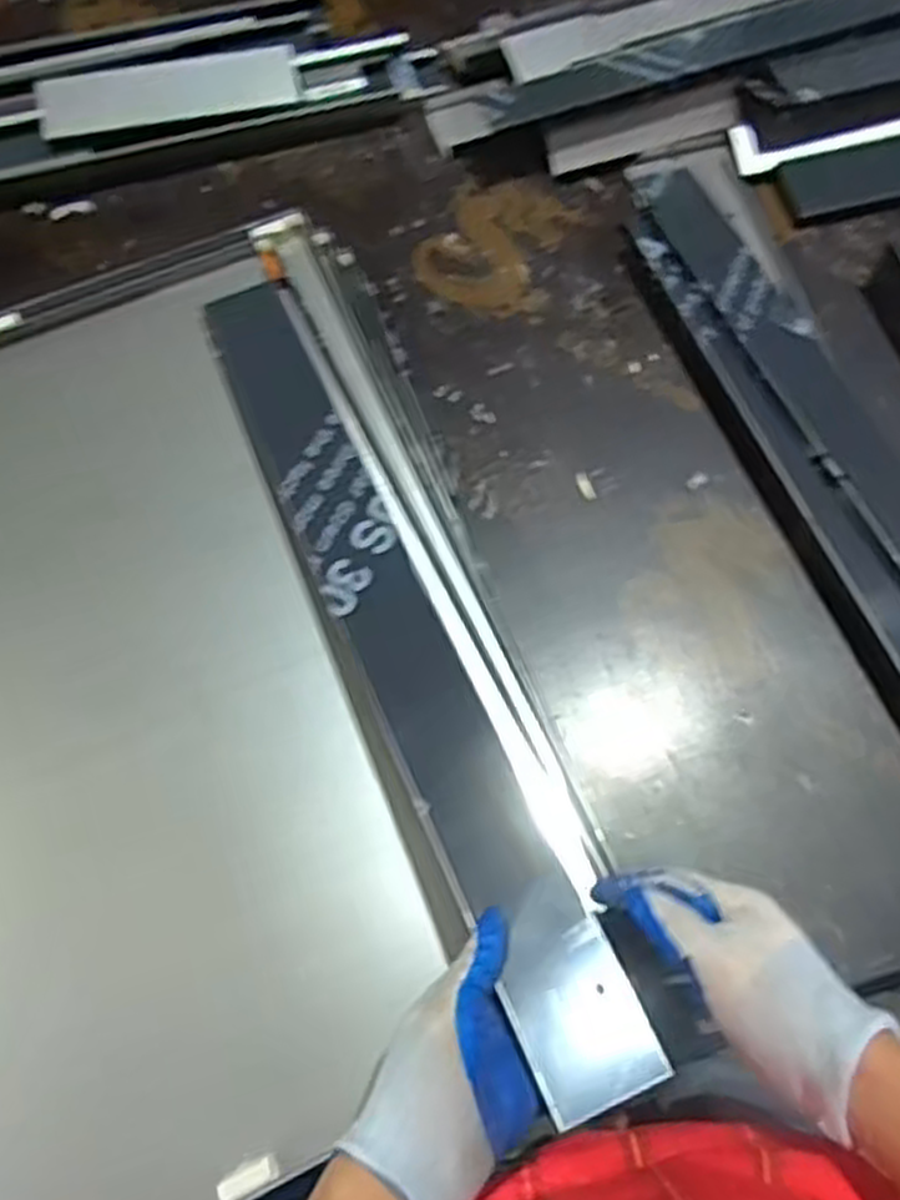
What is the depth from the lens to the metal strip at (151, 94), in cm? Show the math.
Edges: (39, 112), (298, 73)
Real size across the view ≈ 26.0 cm
Size in pixels = sqrt((298 - 39)^2 + (112 - 73)^2) = 262 px
Focal length ≈ 940 px
Distance = focal length * real size / size in pixels = 940 * 26.0 / 262 = 93.3 cm
